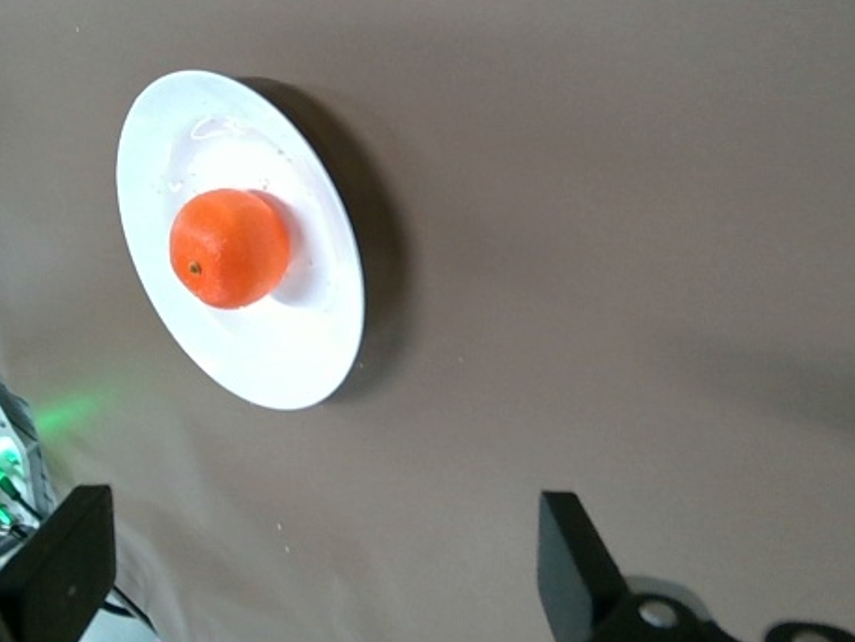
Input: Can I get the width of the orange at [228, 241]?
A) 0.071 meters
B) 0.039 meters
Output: A
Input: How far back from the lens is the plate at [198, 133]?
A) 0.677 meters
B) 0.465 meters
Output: B
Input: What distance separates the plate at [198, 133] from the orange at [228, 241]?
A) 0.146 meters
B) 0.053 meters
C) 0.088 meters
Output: C
